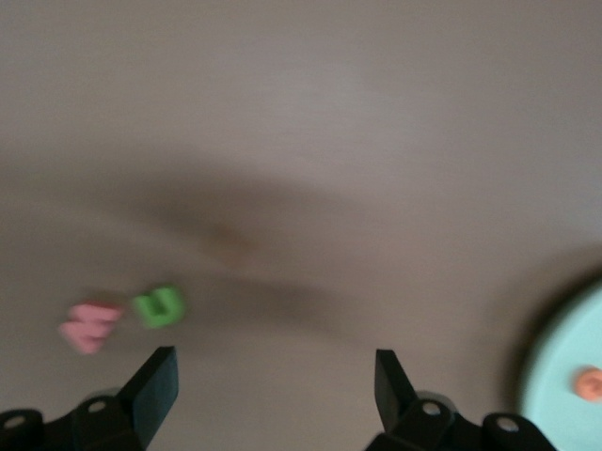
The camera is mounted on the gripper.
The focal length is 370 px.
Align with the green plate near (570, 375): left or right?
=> right
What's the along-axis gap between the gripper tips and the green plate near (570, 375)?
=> 9.5 centimetres
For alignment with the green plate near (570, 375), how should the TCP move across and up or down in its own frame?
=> right 21.0 centimetres and down 6.2 centimetres
